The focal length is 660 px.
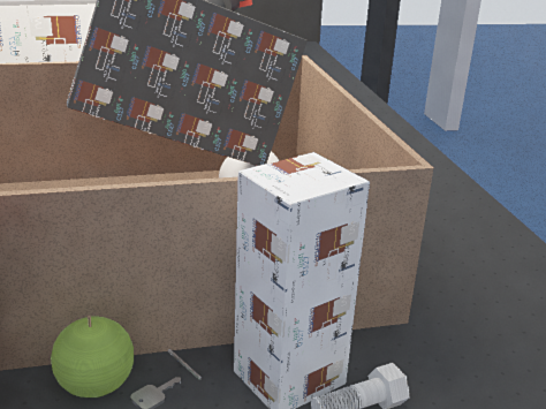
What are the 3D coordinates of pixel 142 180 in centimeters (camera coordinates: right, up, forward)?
(-18.6, 3.4, 92.9)

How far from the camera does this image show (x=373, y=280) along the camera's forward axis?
62.9 centimetres

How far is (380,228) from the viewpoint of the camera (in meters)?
0.603

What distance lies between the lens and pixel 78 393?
527mm

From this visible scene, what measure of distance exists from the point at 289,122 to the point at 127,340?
502mm

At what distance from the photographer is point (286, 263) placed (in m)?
0.474

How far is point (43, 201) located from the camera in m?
0.513

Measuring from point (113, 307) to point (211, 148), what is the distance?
0.228 m

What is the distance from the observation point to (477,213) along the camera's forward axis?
888 mm

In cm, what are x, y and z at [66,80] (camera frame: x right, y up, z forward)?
(-27.4, 16.5, 85.9)

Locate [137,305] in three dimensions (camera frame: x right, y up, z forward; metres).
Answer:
(-0.120, -0.090, 0.578)

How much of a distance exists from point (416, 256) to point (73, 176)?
0.519 metres

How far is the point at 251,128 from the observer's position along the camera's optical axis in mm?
736

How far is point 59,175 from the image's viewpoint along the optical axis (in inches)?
36.04

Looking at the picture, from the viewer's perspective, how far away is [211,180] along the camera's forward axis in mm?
544
